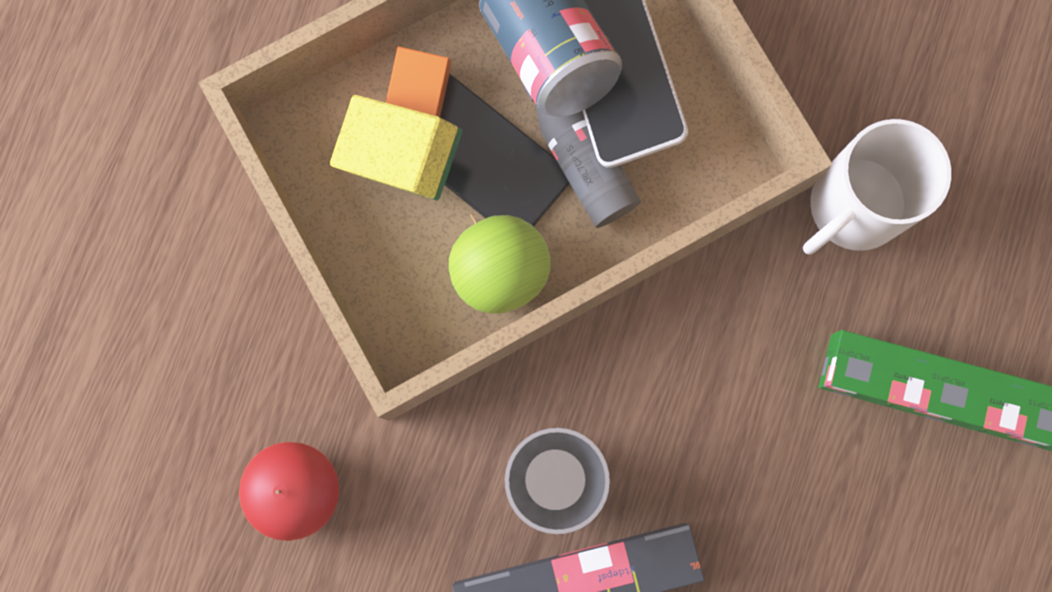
> What's the depth of pixel x=668, y=588 in this frame?
Roughly 0.929 meters.
> Find the distance between the phone @ x=637, y=90 and the camera.
Roughly 0.965 meters.
> how far is it the phone @ x=637, y=90 to the sponge @ x=396, y=146
Roughly 0.198 meters.
> How far away does the mug @ x=883, y=182 sit from the point where this was shot?
Roughly 1.008 meters.
> Estimate how far from the lens pixel x=445, y=353 is.
Roughly 0.992 meters.
> Tell me the distance between the mug @ x=883, y=182 and pixel x=739, y=142.
Roughly 0.124 meters.
> Using depth, how far is the bottle @ x=585, y=169 from pixel x=445, y=353?
Roughly 0.188 meters.
> Say the depth of the bottle @ x=585, y=169.
Roughly 0.970 meters.
